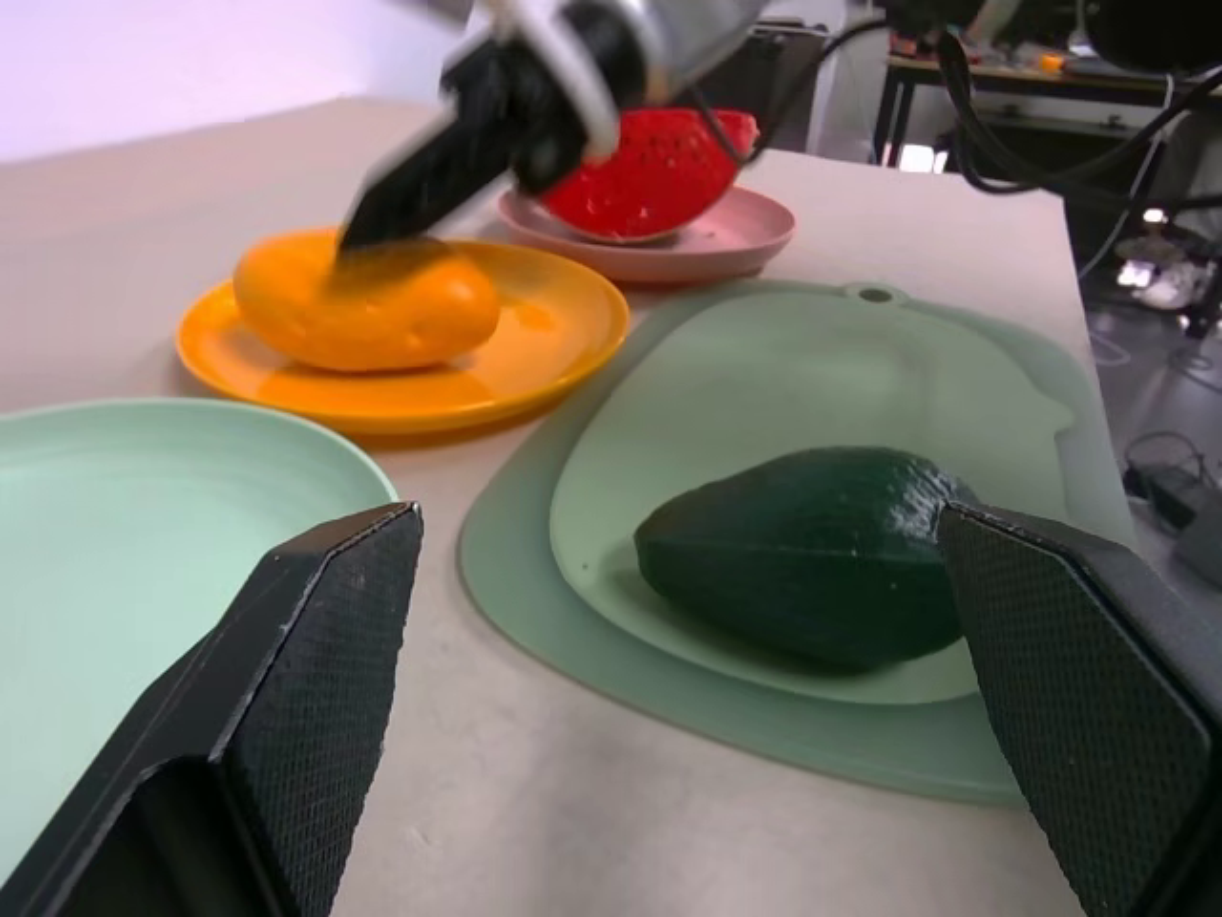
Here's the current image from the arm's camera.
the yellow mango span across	47mm
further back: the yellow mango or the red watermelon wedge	the red watermelon wedge
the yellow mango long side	101mm
